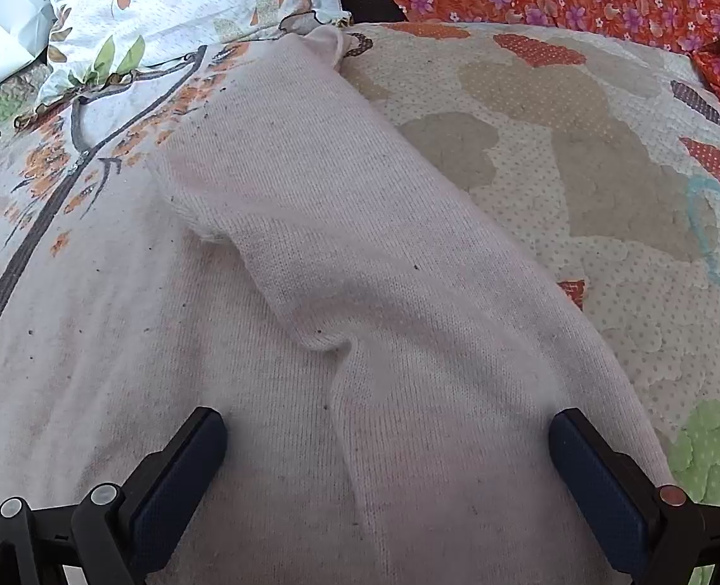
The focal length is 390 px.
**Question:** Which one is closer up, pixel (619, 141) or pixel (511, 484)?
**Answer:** pixel (511, 484)

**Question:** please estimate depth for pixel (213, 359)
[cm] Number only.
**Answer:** 12.0

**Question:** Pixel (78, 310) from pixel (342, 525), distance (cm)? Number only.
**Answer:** 13.8

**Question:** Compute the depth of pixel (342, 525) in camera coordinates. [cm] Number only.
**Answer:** 8.8

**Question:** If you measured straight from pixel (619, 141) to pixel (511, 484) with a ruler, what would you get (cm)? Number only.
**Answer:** 22.3

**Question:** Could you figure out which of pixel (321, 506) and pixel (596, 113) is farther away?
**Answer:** pixel (596, 113)

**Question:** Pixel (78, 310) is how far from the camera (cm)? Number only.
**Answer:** 13.8

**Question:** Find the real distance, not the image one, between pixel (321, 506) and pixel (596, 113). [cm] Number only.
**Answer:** 27.9

